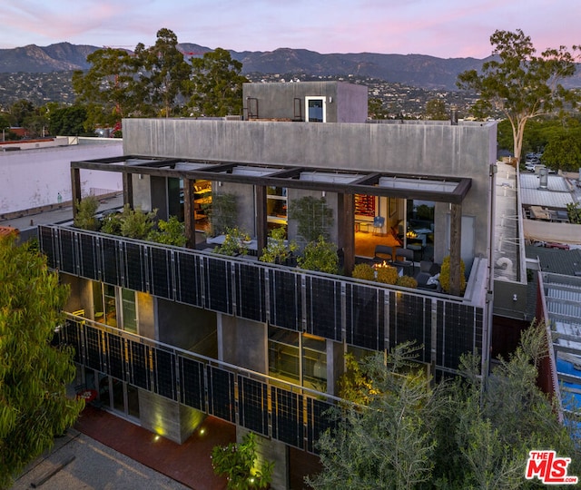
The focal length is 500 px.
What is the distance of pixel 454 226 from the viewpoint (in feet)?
32.6

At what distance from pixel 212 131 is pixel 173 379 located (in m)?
7.04

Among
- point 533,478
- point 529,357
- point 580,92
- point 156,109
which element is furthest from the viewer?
point 156,109

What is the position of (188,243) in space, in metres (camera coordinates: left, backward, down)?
(2.69, -13.30, -0.04)

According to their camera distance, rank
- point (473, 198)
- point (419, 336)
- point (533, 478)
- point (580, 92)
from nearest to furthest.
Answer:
point (533, 478) → point (419, 336) → point (473, 198) → point (580, 92)

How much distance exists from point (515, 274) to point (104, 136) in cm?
4665

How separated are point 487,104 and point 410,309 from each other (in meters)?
42.7

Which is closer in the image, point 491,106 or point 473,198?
point 473,198

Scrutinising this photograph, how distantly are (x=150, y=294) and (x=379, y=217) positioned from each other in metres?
6.48

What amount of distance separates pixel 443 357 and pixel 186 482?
838 centimetres

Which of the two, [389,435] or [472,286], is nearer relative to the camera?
[389,435]

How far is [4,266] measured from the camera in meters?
9.24

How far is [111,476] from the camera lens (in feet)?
45.9

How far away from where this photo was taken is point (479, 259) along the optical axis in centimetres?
1161

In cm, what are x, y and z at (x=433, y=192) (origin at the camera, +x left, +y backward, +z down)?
(-280, -988, -102)

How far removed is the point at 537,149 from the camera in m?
76.8

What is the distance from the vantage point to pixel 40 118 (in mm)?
70875

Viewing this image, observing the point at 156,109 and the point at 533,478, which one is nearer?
the point at 533,478

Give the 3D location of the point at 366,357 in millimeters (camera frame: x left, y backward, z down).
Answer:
(-1460, -9719, 2176)

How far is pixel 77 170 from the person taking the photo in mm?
14664

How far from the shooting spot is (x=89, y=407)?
17219 mm

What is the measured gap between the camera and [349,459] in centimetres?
700

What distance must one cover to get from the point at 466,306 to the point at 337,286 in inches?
102
